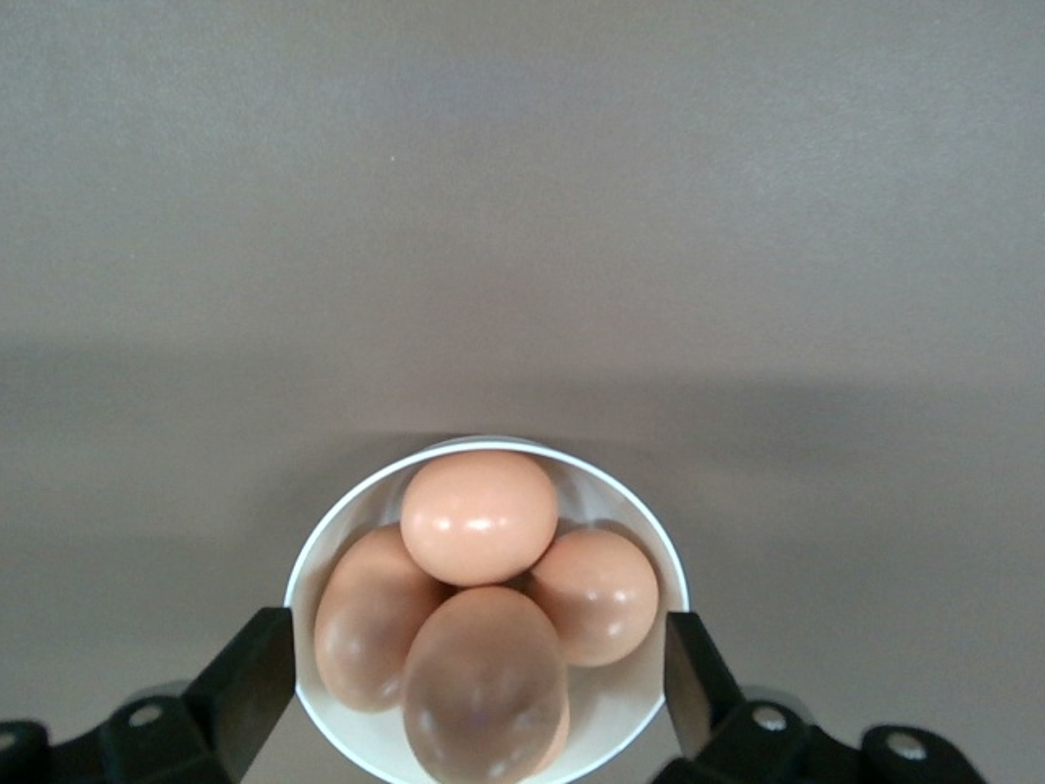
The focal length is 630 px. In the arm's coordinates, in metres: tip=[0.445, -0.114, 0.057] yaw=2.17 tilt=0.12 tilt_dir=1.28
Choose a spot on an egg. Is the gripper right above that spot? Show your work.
Egg: pixel (480, 510)
Where the gripper would land: (484, 624)
Gap right in the image: about 0.000 m
Gap up in the image: about 0.027 m
Image right, in the arm's axes = (cos(yaw), sin(yaw)) = (cos(2.17), sin(2.17)) = (-0.564, 0.826)
Image up, in the arm's axes = (-sin(yaw), cos(yaw)) = (-0.826, -0.564)
Move = gap right * image right + gap up * image up = 0.000 * (-0.564, 0.826) + 0.027 * (-0.826, -0.564) = (-0.022, -0.015) m
Goal = tip + move = (0.445, -0.114) + (-0.022, -0.015) = (0.423, -0.129) m
Distance to move = sqrt((-0.022)^2 + (-0.015)^2) = 0.027 m
Lined up (within 0.02 m)? 0.027 >= 0.02, so no
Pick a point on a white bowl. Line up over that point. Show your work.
White bowl: pixel (614, 698)
Where the gripper would land: (484, 624)
Gap right in the image: about 0.040 m
Gap up in the image: about -0.042 m
Image right, in the arm's axes = (cos(yaw), sin(yaw)) = (cos(2.17), sin(2.17)) = (-0.564, 0.826)
Image up, in the arm's axes = (-sin(yaw), cos(yaw)) = (-0.826, -0.564)
Move = gap right * image right + gap up * image up = 0.040 * (-0.564, 0.826) + (-0.042) * (-0.826, -0.564) = (0.012, 0.057) m
Goal = tip + move = (0.445, -0.114) + (0.012, 0.057) = (0.457, -0.057) m
Distance to move = sqrt(0.012^2 + 0.057^2) = 0.058 m
Lined up before the move (within 0.02 m)? 0.058 >= 0.02, so no
